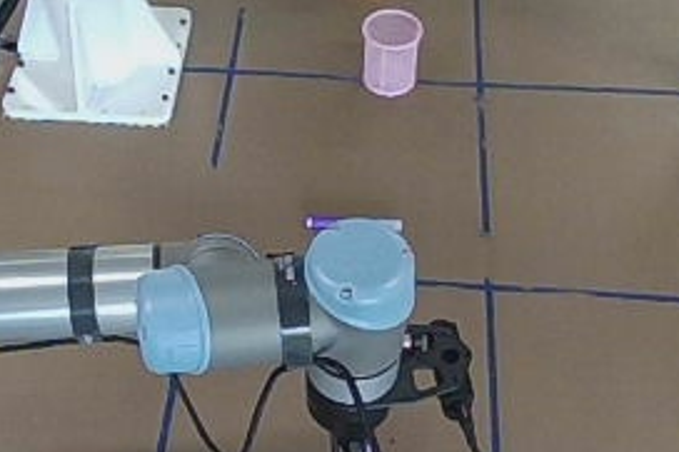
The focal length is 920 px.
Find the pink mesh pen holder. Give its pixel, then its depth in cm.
(390, 53), 138.3 cm
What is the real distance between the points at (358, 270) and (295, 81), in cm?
92.2
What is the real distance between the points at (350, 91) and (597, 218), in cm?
43.3
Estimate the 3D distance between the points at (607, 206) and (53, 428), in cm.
82.3
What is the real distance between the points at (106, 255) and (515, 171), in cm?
78.5
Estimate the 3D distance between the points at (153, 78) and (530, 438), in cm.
80.6
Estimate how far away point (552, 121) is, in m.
1.43
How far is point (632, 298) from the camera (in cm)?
123.0
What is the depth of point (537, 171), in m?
1.36
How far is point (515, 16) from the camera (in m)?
1.57
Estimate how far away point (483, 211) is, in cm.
131.8
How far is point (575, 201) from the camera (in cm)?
133.3
